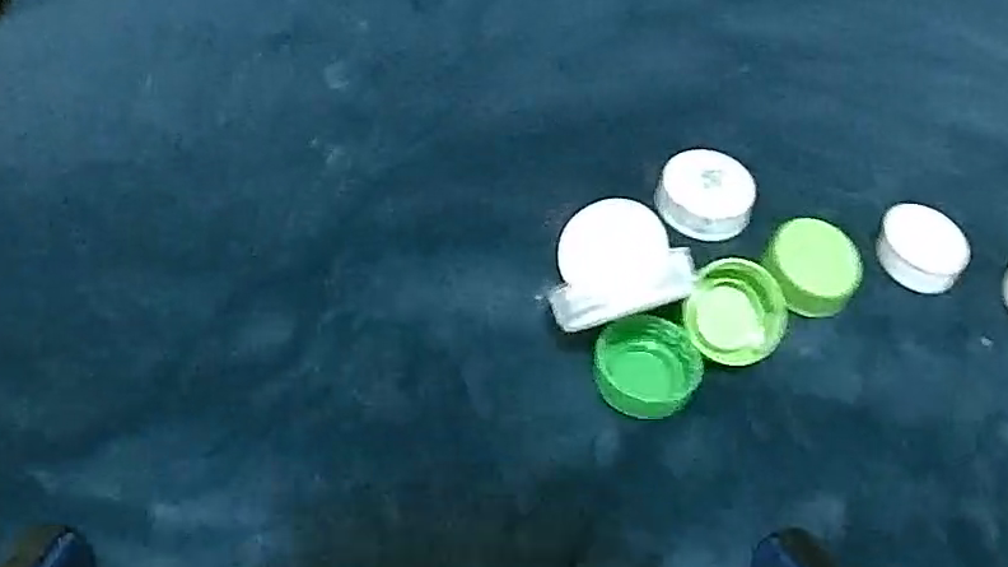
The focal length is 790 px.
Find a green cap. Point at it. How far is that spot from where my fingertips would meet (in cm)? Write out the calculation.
Where the fingertips would meet: pixel (430, 515), depth ~ 13.1 cm
Green cap: pixel (649, 367), depth ~ 20.4 cm
Forward = object depth - fingertip depth = 20.4 - 13.1 = 7.3 cm
Right of the fingertips ~ 5.8 cm
Down from the fingertips ~ -2.0 cm
Total distance = sqrt(forward**2 + right**2 + down**2) = sqrt(7.3**2 + 5.8**2 + (-2.0)**2) = 9.5 cm
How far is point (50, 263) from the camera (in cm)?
24.2
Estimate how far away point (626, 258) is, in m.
0.20
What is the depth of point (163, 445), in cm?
21.1
